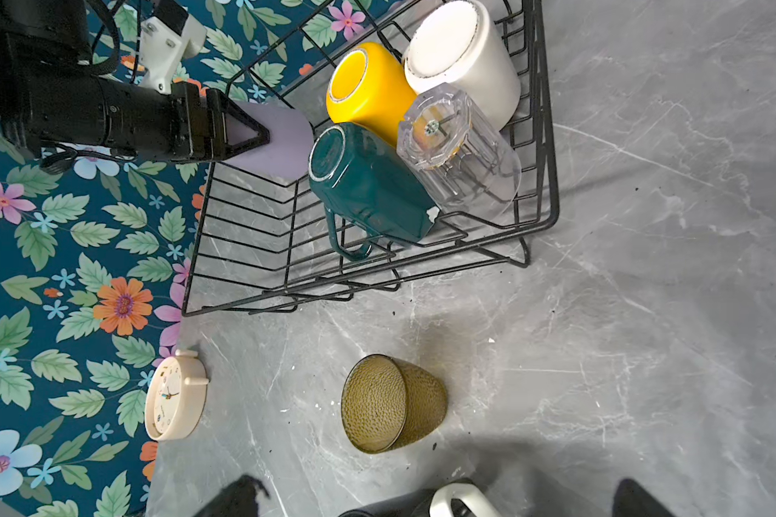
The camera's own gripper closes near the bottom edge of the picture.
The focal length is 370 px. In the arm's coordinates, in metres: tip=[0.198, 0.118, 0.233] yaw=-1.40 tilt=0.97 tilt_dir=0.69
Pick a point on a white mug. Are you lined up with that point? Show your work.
White mug: pixel (454, 53)
Going straight down, the gripper lands at: (609, 448)
Offset right in the picture ≈ -0.051 m
Offset up in the picture ≈ 0.279 m
Picture right, in the arm's axes = (cos(yaw), sin(yaw)) = (cos(-1.40), sin(-1.40)) = (0.170, -0.985)
Picture up, in the arm's axes = (-sin(yaw), cos(yaw)) = (0.985, 0.170)
Move = offset right · picture right + offset up · picture up = -0.051 · (0.170, -0.985) + 0.279 · (0.985, 0.170) = (0.266, 0.098) m
Goal = tip + move = (0.198, 0.118) + (0.266, 0.098) = (0.464, 0.216) m
Length of the move = √(0.266² + 0.098²) = 0.283 m
Lined up (within 0.02 m)? 0.283 ≥ 0.02, so no
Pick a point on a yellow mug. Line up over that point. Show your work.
Yellow mug: pixel (370, 96)
Going straight down, the gripper lands at: (609, 448)
Offset right in the picture ≈ -0.130 m
Offset up in the picture ≈ 0.273 m
Picture right, in the arm's axes = (cos(yaw), sin(yaw)) = (cos(-1.40), sin(-1.40)) = (0.170, -0.985)
Picture up, in the arm's axes = (-sin(yaw), cos(yaw)) = (0.985, 0.170)
Move = offset right · picture right + offset up · picture up = -0.130 · (0.170, -0.985) + 0.273 · (0.985, 0.170) = (0.247, 0.174) m
Goal = tip + move = (0.198, 0.118) + (0.247, 0.174) = (0.445, 0.292) m
Length of the move = √(0.247² + 0.174²) = 0.302 m
Lined up before the move (within 0.02 m)? 0.302 ≥ 0.02, so no
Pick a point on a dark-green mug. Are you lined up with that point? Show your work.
Dark-green mug: pixel (367, 187)
Going straight down, the gripper lands at: (609, 448)
Offset right in the picture ≈ -0.136 m
Offset up in the picture ≈ 0.191 m
Picture right, in the arm's axes = (cos(yaw), sin(yaw)) = (cos(-1.40), sin(-1.40)) = (0.170, -0.985)
Picture up, in the arm's axes = (-sin(yaw), cos(yaw)) = (0.985, 0.170)
Move = offset right · picture right + offset up · picture up = -0.136 · (0.170, -0.985) + 0.191 · (0.985, 0.170) = (0.165, 0.166) m
Goal = tip + move = (0.198, 0.118) + (0.165, 0.166) = (0.363, 0.284) m
Length of the move = √(0.165² + 0.166²) = 0.234 m
Lined up (within 0.02 m)? 0.234 ≥ 0.02, so no
